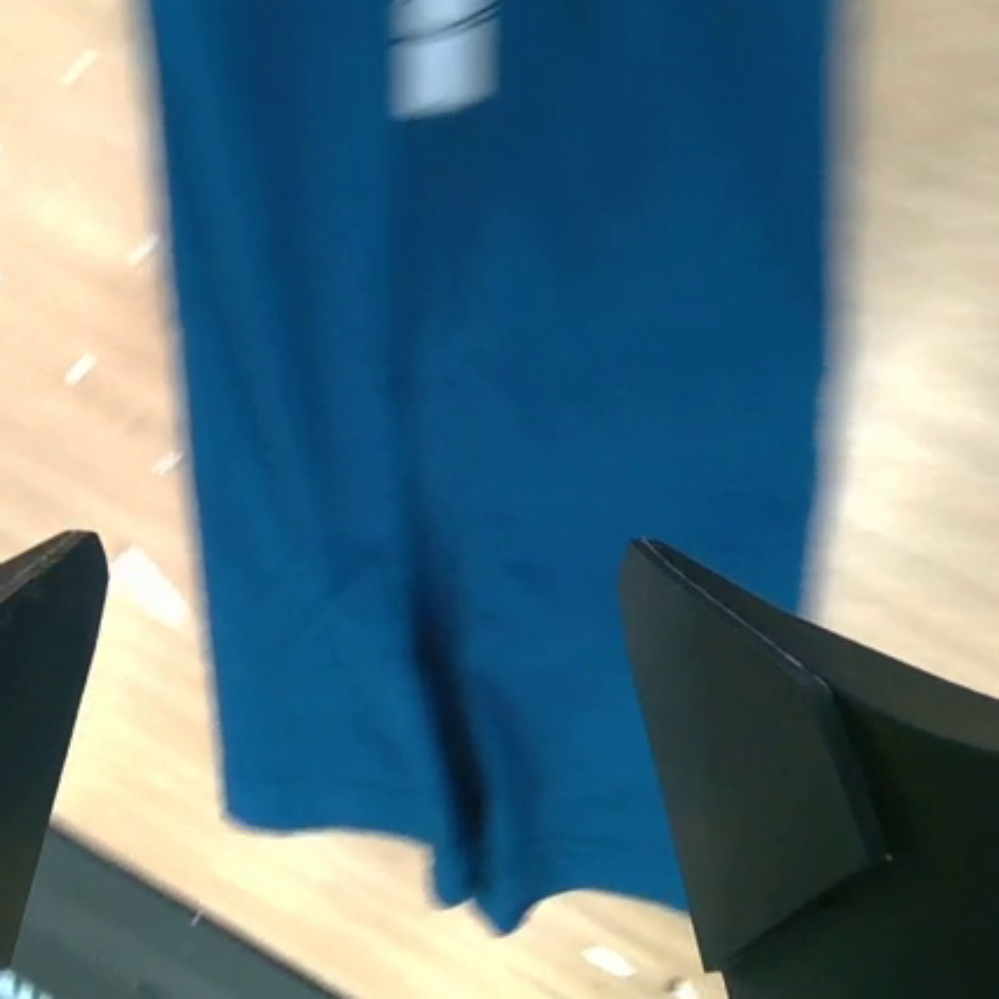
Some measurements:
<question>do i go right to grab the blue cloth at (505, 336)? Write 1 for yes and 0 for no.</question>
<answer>1</answer>
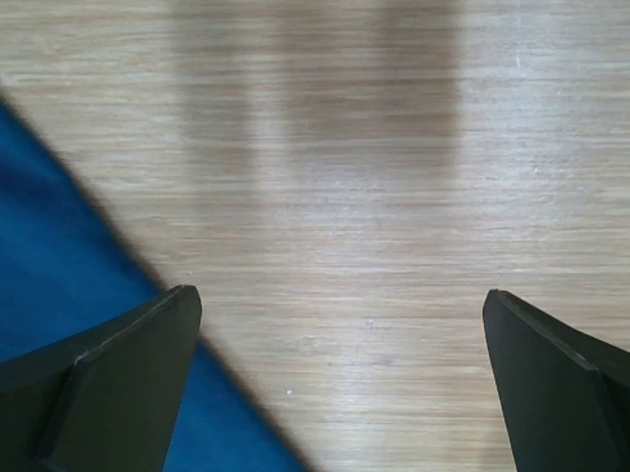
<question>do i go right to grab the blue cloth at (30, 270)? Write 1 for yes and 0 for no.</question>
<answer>0</answer>
